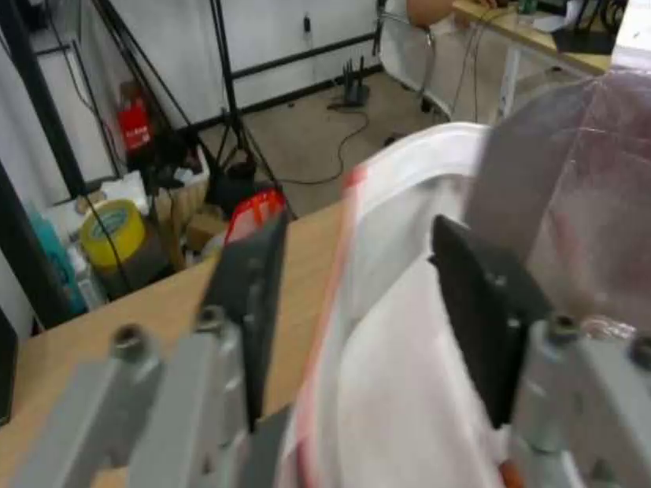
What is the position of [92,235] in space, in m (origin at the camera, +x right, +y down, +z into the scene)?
(-0.509, -0.014, 0.834)

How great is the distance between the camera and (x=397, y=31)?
193.3 cm

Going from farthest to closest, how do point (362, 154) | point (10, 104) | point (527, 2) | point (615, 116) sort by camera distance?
point (362, 154)
point (527, 2)
point (10, 104)
point (615, 116)

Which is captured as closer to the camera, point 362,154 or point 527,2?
point 527,2

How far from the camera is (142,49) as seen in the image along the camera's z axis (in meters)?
2.483

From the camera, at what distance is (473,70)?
5.399ft

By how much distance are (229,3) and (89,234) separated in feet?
7.027

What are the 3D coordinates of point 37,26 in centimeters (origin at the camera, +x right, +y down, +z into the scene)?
(-109.5, -62.1, 144.8)

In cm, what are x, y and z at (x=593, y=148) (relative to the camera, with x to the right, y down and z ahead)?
(20.0, -5.4, 28.2)

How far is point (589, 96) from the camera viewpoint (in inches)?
10.77

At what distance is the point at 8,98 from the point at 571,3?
166.3cm

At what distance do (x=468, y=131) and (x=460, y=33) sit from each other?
1.582 metres

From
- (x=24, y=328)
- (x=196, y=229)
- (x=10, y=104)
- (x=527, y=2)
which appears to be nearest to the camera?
(x=24, y=328)

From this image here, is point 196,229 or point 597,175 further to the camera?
point 196,229

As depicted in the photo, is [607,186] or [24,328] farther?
[24,328]

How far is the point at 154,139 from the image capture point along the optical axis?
2415 millimetres

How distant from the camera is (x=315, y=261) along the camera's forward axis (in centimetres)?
62.4

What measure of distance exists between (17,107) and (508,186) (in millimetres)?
1292

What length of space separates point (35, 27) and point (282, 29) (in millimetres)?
1715

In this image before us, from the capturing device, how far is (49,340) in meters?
0.554

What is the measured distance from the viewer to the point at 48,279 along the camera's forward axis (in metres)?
0.674

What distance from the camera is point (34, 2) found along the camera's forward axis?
4.937 ft

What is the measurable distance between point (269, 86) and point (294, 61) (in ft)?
0.839
